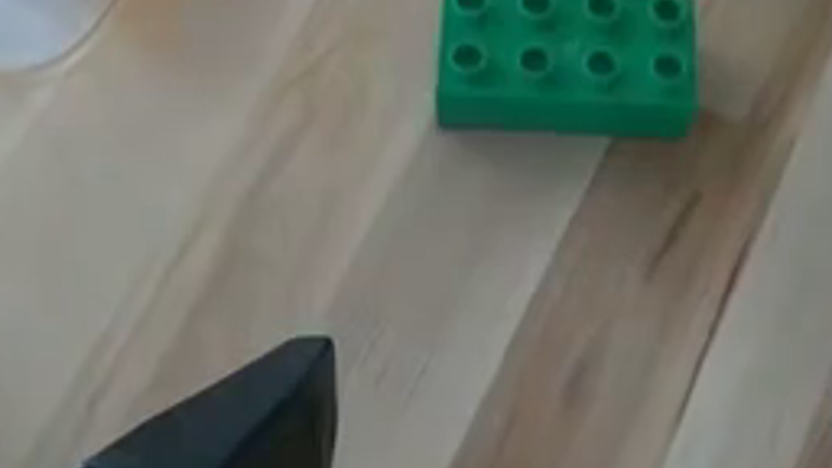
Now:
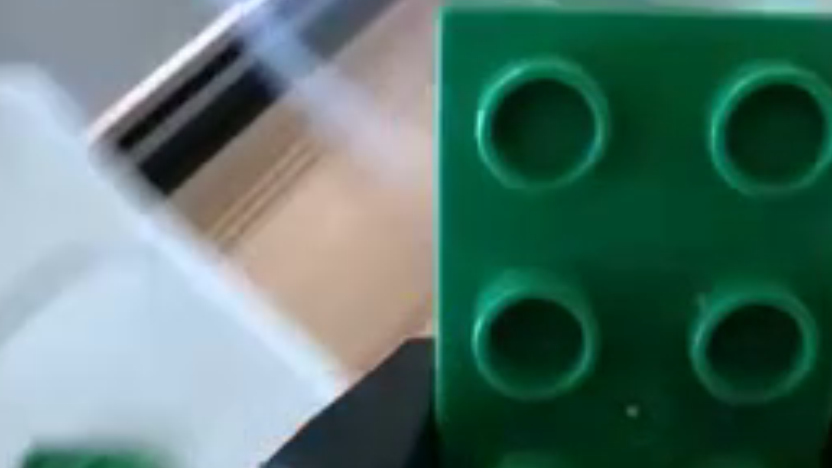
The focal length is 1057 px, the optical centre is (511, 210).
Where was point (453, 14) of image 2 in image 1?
moved
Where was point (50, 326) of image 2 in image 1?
out of view
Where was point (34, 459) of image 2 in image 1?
out of view
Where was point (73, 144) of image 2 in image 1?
out of view
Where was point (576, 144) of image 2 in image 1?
moved
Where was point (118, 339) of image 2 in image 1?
out of view
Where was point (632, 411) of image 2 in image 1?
moved
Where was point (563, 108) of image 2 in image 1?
moved
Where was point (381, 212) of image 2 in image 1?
out of view
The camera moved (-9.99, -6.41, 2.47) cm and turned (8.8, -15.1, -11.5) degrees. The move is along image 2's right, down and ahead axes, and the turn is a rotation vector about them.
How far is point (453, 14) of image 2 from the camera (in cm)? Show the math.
Match in image 1: it moved, so can't triangulate
Depth ≈ 7.4 cm
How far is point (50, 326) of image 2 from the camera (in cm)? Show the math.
Match in image 1: out of view, so can't triangulate
Depth ≈ 31.2 cm
